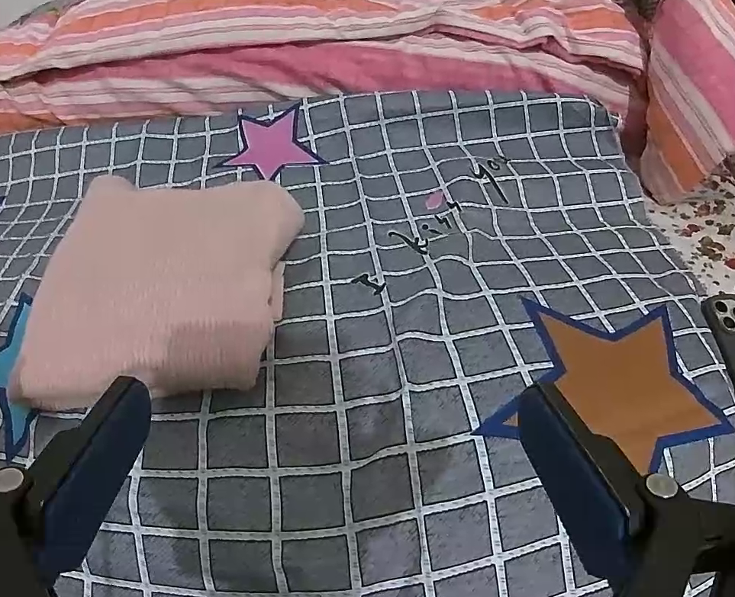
what is the distance from camera to the point at (685, 173) minus the distance to the point at (127, 280) Answer: 13 cm.
Need depth of the point at (638, 459) from the camera. Answer: 26 cm.
Which lies at the greater depth: the point at (588, 334) or the point at (586, 164)? Answer: The point at (586, 164).
Camera-to-point at (662, 153) range? Answer: 47 cm.
what depth is the point at (190, 274) at Answer: 32 cm.
Any idea how far the point at (588, 334) is from the point at (127, 280)? Answer: 34 cm.
Using depth, how far is the point at (638, 459) from the point at (685, 173)? Answer: 37 cm.
